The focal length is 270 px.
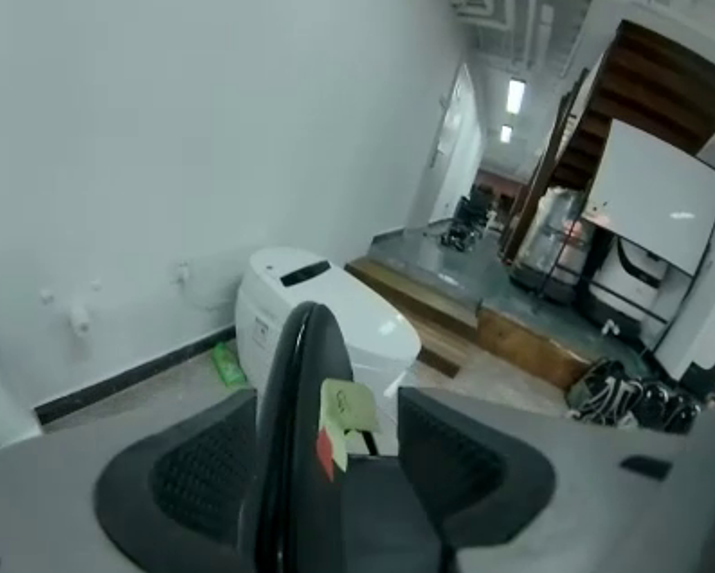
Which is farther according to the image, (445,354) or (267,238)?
(445,354)

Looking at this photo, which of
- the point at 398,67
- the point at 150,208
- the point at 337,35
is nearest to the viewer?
the point at 150,208

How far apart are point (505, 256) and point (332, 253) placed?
287.8 centimetres

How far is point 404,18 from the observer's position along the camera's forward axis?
1.218 metres

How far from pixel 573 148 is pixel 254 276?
361.0cm

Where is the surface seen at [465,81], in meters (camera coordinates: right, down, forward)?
(1.426, -2.528, 2.770)

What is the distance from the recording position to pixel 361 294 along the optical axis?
105.4 centimetres

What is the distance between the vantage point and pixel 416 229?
3.706 metres

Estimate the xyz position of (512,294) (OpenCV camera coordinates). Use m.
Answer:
(1.426, 0.095, 2.363)

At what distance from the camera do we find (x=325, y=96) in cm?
103.9

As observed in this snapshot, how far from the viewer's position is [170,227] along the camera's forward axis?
0.732m

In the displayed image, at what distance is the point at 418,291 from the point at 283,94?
158.6cm

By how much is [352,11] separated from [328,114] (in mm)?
516

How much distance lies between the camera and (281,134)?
951mm

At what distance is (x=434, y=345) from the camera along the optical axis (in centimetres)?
164.9

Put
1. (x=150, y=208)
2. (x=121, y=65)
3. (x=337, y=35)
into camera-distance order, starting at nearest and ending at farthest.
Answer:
(x=121, y=65) → (x=150, y=208) → (x=337, y=35)

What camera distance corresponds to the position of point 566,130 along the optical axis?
8.783 ft

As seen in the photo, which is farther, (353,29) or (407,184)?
(407,184)

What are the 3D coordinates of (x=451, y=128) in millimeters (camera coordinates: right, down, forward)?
(1215, -1947, 3003)

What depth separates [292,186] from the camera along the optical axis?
115.9 cm

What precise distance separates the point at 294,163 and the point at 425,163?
211.2 cm

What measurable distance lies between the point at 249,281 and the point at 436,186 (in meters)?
3.360
